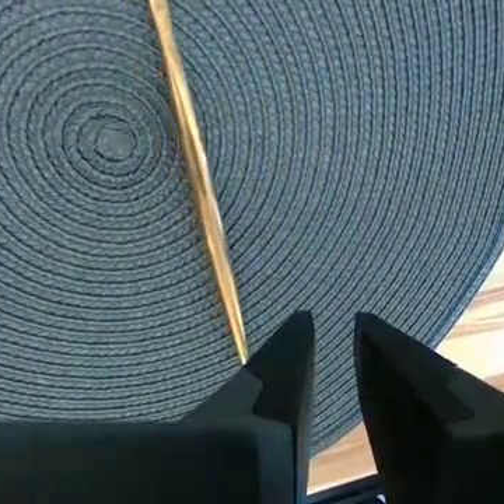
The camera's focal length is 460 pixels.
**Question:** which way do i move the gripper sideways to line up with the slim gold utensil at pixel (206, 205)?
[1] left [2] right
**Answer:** [1]

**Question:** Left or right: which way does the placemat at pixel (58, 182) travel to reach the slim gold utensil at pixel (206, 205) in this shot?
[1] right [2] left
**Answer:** [1]

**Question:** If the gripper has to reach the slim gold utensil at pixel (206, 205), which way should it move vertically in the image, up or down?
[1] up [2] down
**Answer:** [1]

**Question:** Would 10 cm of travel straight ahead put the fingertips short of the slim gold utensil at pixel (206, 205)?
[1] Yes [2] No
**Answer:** [2]

